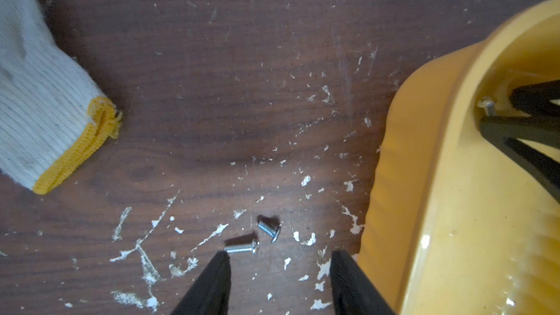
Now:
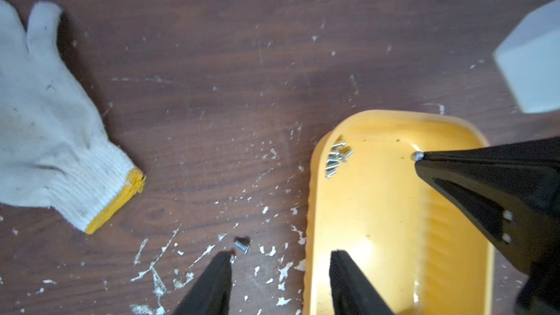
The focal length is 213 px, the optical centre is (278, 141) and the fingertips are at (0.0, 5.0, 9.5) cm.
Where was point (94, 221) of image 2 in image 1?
[44, 177]
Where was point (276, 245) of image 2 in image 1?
[318, 232]
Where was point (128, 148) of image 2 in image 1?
[92, 66]
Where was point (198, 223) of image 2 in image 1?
[205, 191]
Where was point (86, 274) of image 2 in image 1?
[47, 247]
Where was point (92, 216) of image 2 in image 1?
[42, 168]
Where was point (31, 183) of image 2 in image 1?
out of view
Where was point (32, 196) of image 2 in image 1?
out of view
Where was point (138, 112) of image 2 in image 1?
[106, 4]
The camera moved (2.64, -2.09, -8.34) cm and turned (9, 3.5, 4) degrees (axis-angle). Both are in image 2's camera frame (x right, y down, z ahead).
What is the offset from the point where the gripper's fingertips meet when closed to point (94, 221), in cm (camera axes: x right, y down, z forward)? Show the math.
Match in image 1: (44, 177)
Lens distortion: small
Corrected for the turn = (44, 177) rotated by (-9, -3.5, -4) degrees = (5, 236)
Parallax in x = 5 - 94 = -89 px
Pixels from centre = 5 - 278 = -273 px
Depth = (focal length * move right - pixels from centre * move ahead) / parallax = (213 * 2.64 - (-273) * (-8.34)) / (-89) = (562.32 - 2276.82) / (-89) = -1714.5 / (-89) = 19.3 cm
Right of the camera ≈ -16.7 cm
Down from the camera ≈ 6.8 cm
Offset = (right, down, depth) - fingertips = (-16.7, 6.8, 19.3) - (0.0, 5.0, 9.5) = (-16.7, 1.8, 9.8) cm
Would closing now pinch that exact spot? no
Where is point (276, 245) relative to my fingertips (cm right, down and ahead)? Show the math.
Match in image 1: (318, 232)
Lens distortion: small
Corrected for the turn = (318, 232) rotated by (-9, -3.5, -4) degrees = (315, 271)
Parallax in x = 315 - 276 = 39 px
Pixels from centre = 315 - 278 = 37 px
Depth = (focal length * move right - pixels from centre * move ahead) / parallax = (213 * 2.64 - 37 * (-8.34)) / 39 = (562.32 - (-308.58)) / 39 = 870.9 / 39 = 22.3 cm
Right of the camera ≈ -0.2 cm
Down from the camera ≈ 10.2 cm
Offset = (right, down, depth) - fingertips = (-0.2, 10.2, 22.3) - (0.0, 5.0, 9.5) = (-0.2, 5.2, 12.8) cm
Would closing now pinch that exact spot? no
